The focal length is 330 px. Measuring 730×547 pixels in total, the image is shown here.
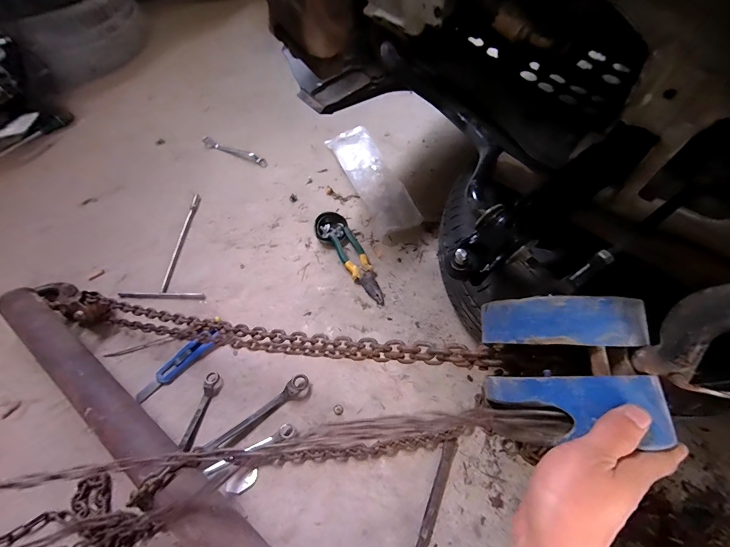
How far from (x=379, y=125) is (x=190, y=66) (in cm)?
73.8

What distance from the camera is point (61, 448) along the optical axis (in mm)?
581

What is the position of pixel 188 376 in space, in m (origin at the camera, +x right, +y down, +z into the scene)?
(-0.340, 0.200, 0.628)

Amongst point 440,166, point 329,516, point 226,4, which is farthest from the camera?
point 226,4

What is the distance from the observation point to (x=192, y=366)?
0.638m

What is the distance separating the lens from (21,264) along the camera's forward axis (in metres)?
0.792

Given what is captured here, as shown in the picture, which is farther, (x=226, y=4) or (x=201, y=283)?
(x=226, y=4)

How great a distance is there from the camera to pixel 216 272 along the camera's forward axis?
2.437 ft

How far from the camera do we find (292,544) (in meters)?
0.494

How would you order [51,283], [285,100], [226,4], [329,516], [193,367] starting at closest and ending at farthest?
[329,516]
[193,367]
[51,283]
[285,100]
[226,4]

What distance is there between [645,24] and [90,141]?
4.039 ft

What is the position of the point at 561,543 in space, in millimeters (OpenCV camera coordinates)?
(119, 164, 197)

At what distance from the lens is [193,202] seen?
84.1cm

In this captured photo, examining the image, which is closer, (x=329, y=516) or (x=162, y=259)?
(x=329, y=516)

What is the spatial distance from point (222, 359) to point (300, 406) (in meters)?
0.183

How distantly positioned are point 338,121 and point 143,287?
0.717m

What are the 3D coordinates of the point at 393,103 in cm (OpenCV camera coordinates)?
(8.9, -53.6, 102.8)

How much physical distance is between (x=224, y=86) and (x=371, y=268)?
0.894 metres

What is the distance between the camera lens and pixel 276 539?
498mm

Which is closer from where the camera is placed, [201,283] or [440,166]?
[201,283]

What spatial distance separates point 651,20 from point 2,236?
1.285 meters

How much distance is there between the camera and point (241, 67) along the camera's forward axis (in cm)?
110.7

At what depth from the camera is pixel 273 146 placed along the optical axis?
979 millimetres
